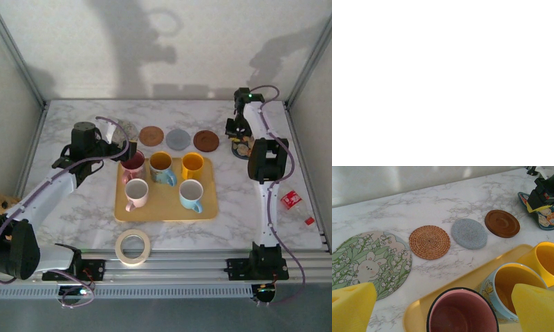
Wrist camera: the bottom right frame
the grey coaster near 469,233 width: 4 in
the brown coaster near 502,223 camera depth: 17 in
